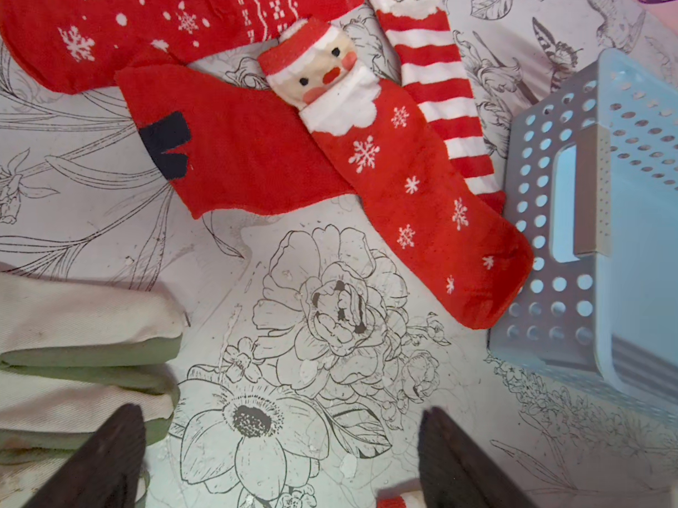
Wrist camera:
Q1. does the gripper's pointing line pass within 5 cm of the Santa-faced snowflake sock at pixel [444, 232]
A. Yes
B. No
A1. B

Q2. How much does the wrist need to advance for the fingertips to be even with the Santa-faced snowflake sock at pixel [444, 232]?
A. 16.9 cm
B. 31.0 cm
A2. A

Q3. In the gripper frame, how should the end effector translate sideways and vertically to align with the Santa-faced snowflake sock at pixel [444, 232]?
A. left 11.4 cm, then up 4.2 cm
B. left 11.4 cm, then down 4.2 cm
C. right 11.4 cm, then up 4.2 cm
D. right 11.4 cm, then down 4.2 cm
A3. D

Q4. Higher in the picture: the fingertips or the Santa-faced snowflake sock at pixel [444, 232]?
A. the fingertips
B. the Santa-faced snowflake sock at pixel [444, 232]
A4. B

